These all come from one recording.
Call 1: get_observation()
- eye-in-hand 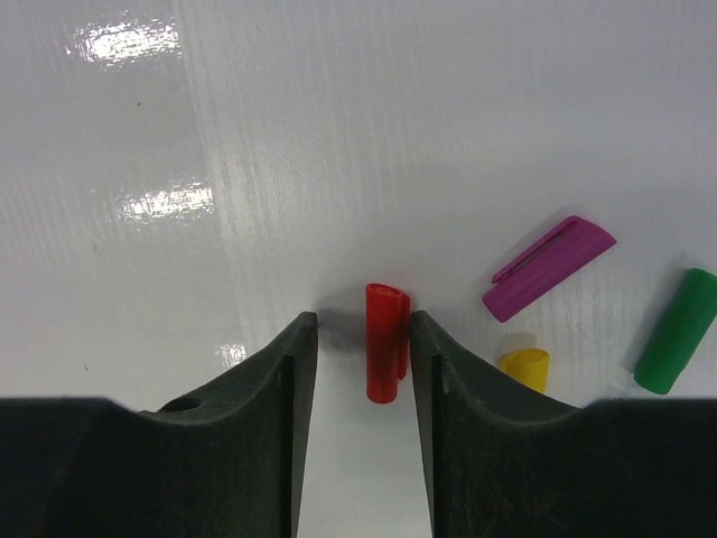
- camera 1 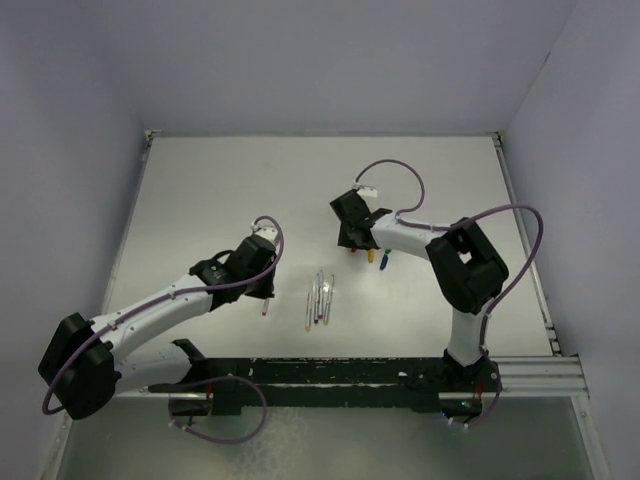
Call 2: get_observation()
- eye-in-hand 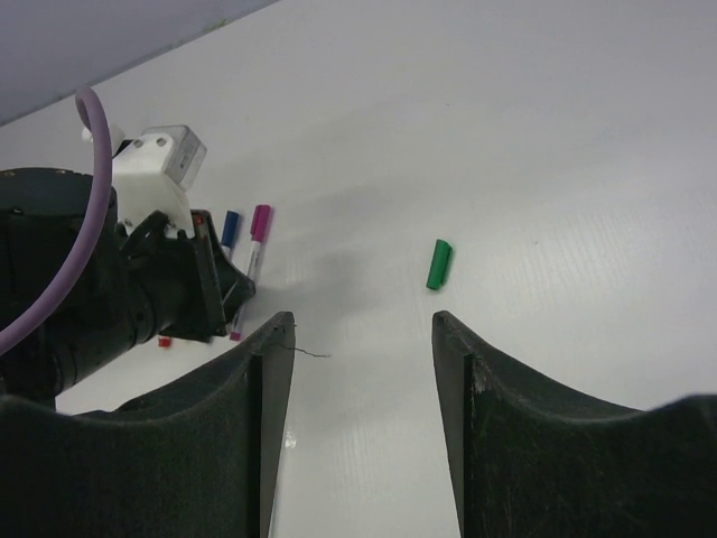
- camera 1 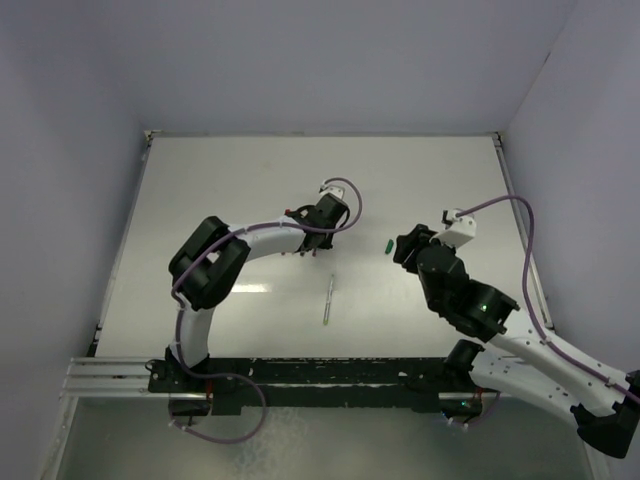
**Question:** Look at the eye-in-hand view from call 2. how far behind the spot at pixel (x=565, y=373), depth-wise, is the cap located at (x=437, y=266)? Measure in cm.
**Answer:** Approximately 5.0 centimetres

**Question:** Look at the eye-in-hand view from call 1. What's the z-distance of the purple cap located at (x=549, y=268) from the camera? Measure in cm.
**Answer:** Approximately 13.3 centimetres

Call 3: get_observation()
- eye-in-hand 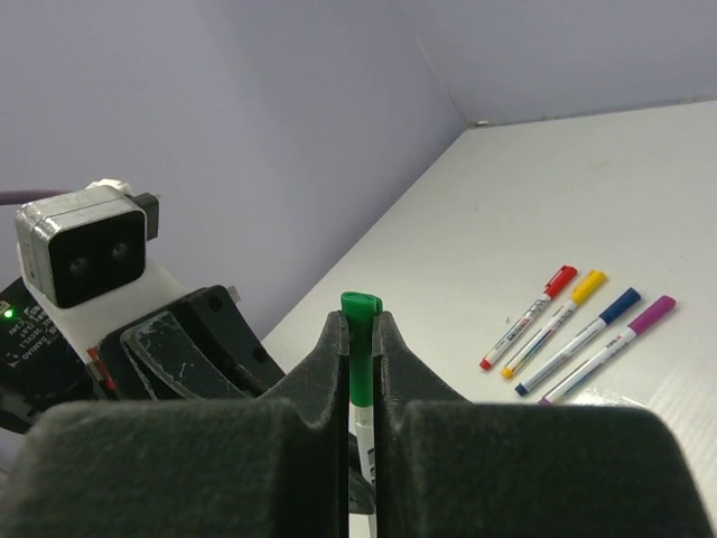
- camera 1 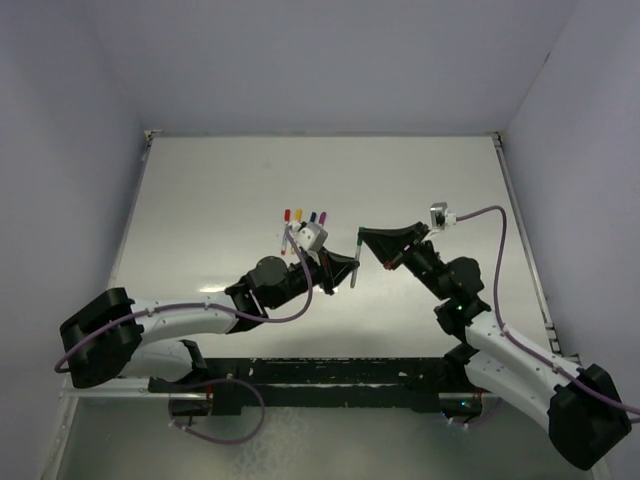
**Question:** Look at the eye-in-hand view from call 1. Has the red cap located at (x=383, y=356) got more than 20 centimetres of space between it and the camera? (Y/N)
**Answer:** N

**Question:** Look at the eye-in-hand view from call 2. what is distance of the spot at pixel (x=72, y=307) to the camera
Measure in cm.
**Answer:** Approximately 23.4 centimetres

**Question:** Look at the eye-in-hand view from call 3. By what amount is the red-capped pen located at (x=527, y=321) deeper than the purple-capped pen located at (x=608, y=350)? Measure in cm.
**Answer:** Approximately 7.9 centimetres

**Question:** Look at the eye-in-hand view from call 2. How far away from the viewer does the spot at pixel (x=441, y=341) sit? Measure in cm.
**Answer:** Approximately 12.8 centimetres

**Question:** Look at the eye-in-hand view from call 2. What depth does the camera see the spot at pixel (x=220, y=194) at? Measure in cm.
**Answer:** Approximately 48.9 centimetres

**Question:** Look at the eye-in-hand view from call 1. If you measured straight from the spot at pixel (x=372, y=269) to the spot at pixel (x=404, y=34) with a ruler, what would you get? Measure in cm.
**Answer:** Approximately 7.1 centimetres

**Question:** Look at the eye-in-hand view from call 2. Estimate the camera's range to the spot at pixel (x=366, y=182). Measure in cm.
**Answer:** Approximately 42.5 centimetres

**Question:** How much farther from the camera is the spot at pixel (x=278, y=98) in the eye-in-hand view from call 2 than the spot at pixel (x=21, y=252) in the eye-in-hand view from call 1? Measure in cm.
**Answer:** 34.8 centimetres

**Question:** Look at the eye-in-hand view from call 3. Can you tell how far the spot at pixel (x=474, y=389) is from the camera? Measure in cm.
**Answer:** Approximately 43.4 centimetres

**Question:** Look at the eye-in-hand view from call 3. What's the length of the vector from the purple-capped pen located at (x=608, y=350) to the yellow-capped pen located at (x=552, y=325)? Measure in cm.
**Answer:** Approximately 6.2 centimetres

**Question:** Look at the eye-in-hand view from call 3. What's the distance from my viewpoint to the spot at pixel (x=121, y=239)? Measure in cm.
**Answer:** Approximately 19.0 centimetres

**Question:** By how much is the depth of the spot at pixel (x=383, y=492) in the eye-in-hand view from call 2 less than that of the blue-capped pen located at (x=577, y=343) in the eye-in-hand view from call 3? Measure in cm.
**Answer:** 5.8 centimetres

